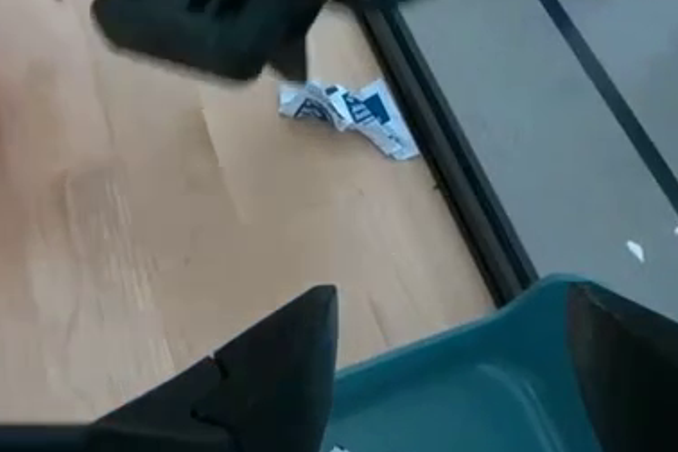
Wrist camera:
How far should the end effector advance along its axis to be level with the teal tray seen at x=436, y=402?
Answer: 122mm
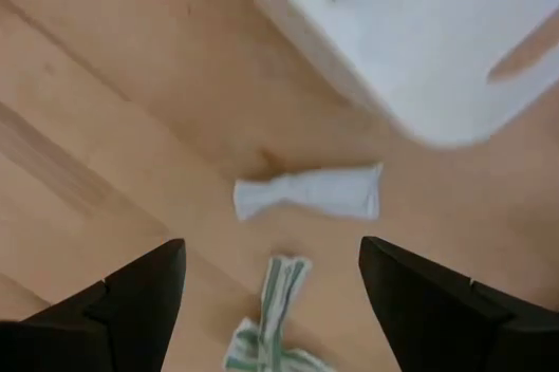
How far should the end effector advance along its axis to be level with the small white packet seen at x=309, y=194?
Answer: 88mm
